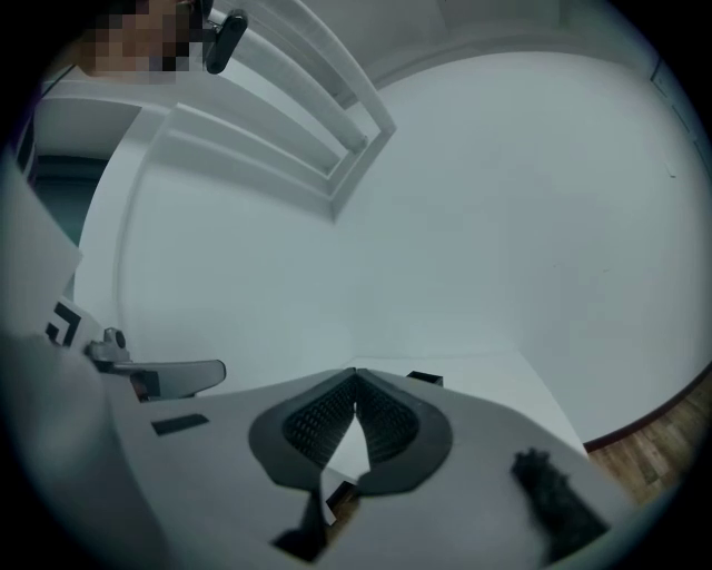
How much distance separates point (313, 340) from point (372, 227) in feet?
2.105

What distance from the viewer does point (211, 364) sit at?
122 mm

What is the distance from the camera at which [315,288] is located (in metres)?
0.807

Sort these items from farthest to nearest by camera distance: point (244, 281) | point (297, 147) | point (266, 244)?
point (297, 147), point (266, 244), point (244, 281)

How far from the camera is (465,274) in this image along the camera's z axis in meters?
0.631

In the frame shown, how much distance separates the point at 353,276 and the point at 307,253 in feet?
0.932

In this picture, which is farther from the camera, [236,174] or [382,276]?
[382,276]

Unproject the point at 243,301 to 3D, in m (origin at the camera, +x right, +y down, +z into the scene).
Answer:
(-0.387, 0.058, 0.505)

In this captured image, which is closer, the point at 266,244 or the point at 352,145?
the point at 266,244

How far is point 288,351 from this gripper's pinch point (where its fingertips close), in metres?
0.612

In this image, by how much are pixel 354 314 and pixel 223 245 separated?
708 millimetres

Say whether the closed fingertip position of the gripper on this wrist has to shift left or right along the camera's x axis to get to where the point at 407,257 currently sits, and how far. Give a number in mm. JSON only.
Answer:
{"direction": "right", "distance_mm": 246}

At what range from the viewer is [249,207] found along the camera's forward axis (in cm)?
57.1

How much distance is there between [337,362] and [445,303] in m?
0.604

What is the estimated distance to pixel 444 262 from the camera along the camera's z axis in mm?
678

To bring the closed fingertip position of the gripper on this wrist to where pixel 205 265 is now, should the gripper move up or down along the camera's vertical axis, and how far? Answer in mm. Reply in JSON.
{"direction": "up", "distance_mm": 110}

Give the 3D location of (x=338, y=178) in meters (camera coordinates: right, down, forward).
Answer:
(-0.122, -0.700, 1.006)

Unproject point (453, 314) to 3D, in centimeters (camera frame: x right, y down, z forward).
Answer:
(41.1, 13.0, 65.7)

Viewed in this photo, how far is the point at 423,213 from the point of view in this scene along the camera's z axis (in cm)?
72.4

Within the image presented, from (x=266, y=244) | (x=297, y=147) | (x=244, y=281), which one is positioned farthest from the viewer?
(x=297, y=147)

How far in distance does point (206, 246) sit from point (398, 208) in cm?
82.2

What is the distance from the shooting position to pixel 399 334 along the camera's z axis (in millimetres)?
791

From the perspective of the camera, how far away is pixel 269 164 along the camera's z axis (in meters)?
0.673

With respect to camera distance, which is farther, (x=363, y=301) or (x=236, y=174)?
(x=363, y=301)

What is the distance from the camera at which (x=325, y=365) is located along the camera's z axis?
756mm

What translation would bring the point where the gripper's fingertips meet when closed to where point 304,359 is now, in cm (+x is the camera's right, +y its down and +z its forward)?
(-21.9, 26.8, 56.1)

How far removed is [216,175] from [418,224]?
871 millimetres
